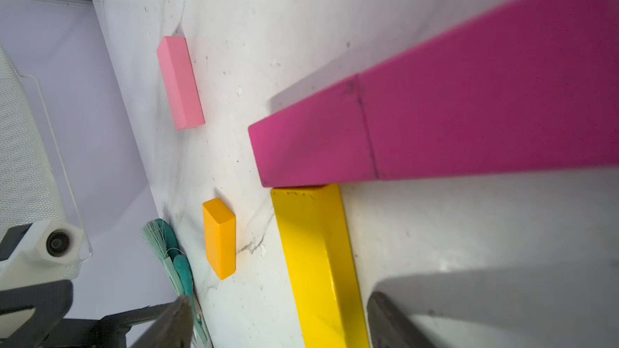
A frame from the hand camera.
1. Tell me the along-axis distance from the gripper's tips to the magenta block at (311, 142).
0.7 inches
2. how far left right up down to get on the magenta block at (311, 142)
right: 0.4 inches, up: 2.3 inches
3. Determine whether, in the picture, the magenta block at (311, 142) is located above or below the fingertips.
above
